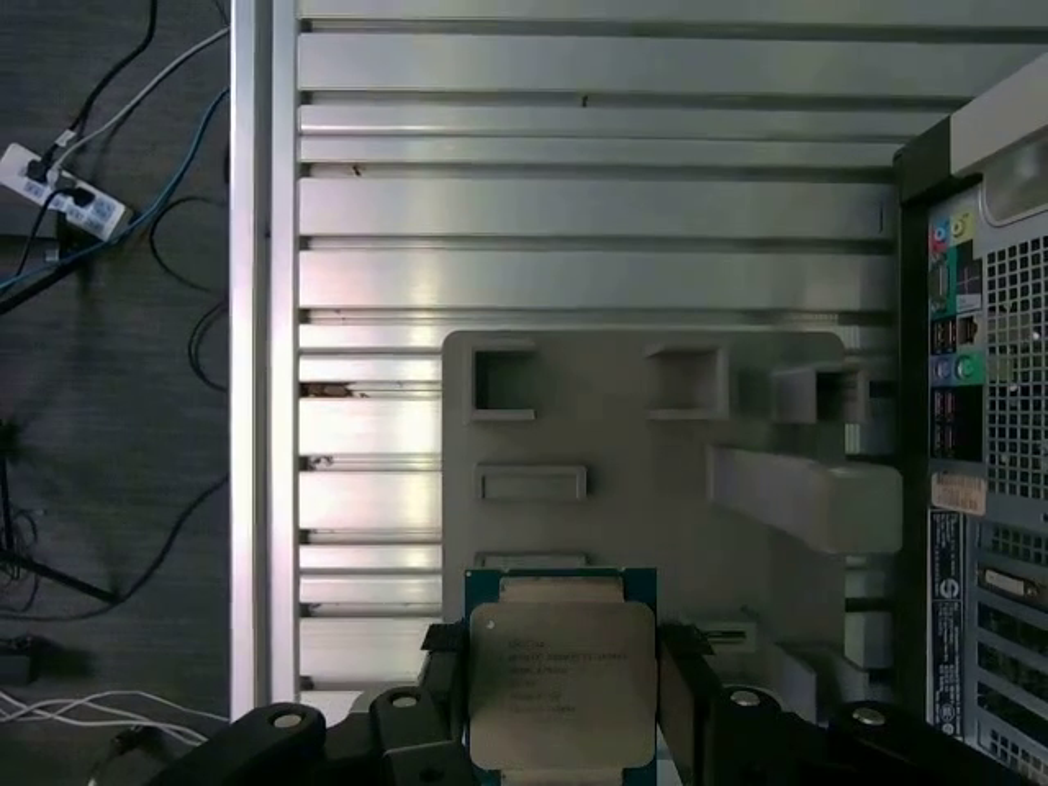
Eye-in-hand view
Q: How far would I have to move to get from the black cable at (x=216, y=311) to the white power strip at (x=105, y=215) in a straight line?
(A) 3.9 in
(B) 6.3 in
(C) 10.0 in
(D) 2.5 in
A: C
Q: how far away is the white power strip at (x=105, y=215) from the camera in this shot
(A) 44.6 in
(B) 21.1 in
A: A
